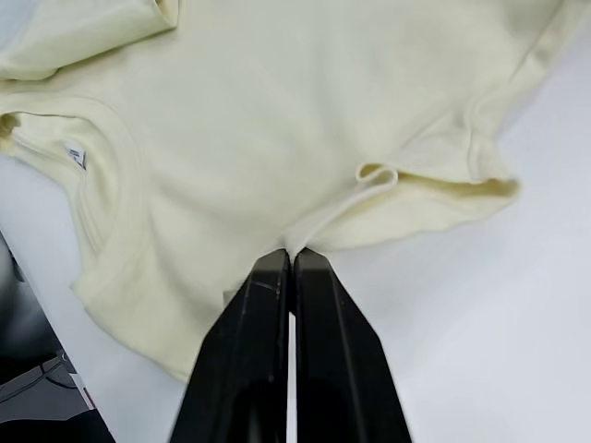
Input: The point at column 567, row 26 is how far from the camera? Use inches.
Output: 5.1 inches.
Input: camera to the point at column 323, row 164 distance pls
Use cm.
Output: 14.8 centimetres.
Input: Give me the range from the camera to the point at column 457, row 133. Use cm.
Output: 12.5 centimetres.
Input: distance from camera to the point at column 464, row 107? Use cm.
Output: 13.0 centimetres.
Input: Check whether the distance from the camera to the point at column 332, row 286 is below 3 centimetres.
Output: No.
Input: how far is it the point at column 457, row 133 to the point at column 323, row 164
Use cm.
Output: 6.2 centimetres.
